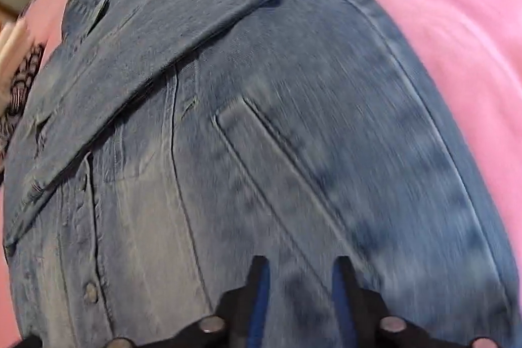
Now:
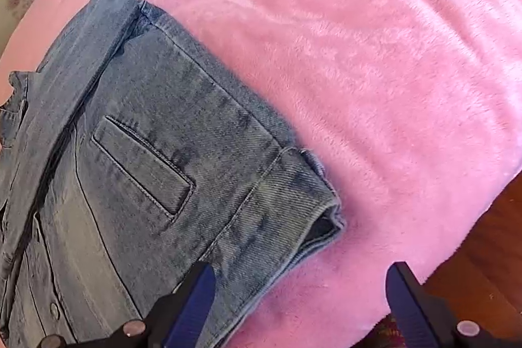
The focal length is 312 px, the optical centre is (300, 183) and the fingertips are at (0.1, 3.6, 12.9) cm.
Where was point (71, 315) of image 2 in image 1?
[117, 313]
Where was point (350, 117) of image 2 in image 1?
out of view
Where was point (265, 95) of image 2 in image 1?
[505, 220]
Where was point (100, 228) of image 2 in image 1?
[199, 254]
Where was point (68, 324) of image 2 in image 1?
[108, 317]
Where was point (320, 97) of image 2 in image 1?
out of view
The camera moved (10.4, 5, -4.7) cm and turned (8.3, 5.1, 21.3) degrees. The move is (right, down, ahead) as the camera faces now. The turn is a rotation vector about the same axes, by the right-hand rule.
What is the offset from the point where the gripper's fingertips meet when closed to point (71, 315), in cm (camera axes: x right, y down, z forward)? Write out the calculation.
In image 1: (117, 313)
Lens distortion: large, but it mostly cancels out here
Corrected for the turn = (117, 313) rotated by (-8.3, -5.1, -21.3) degrees = (138, 453)
Parallax in y = 453 − 315 = 138 px
Pixels from centre = 453 − 183 = 270 px
Depth = (focal length × move down − pixels from centre × move ahead) / parallax = (312 × 5 − 270 × (-4.7)) / 138 = (1560 − (-1269)) / 138 = 2829 / 138 = 20.5 cm
Right of the camera ≈ -20.6 cm
Down from the camera ≈ 11.9 cm
From the fingertips = (right, down, depth) − fingertips = (-20.6, 11.9, 20.5) − (0.1, 3.6, 12.9) = (-20.7, 8.3, 7.6) cm
Between the fingers? no
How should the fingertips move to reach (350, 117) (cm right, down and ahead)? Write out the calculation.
In image 1: out of view, so can't triangulate
Depth ≈ 15.6 cm
Right of the camera = (x − centre x) × depth / focal length = (350 − 300) × 15.6 / 312 = 2.5 cm
Down from the camera = (y − centre y) × depth / focal length = (117 − 183) × 15.6 / 312 = -3.3 cm
From the fingertips = (right, down, depth) − fingertips = (2.5, -3.3, 15.6) − (0.1, 3.6, 12.9) = (2.4, -6.9, 2.7) cm
Between the fingers? no
